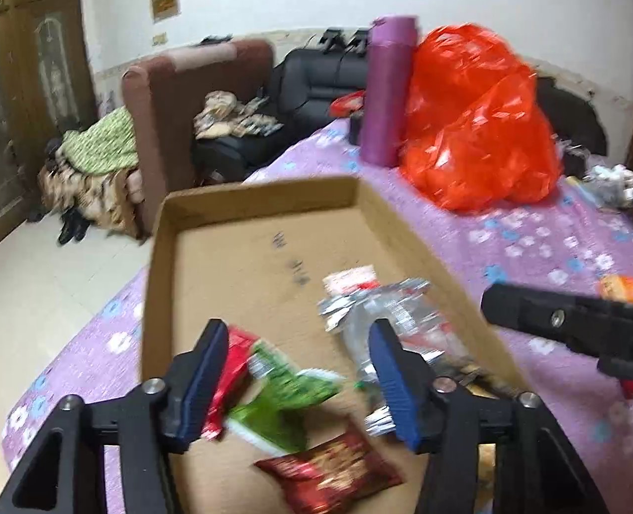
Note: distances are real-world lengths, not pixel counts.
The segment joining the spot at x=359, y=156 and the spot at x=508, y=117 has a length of 0.22 m.
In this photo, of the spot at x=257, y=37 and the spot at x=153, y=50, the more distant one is the spot at x=153, y=50.
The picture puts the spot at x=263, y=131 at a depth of 1.29 m.
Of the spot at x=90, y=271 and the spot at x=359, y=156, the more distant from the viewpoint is the spot at x=90, y=271.
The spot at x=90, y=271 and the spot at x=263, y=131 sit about 1.20 m from each other.
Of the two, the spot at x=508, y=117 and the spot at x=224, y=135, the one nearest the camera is the spot at x=508, y=117.
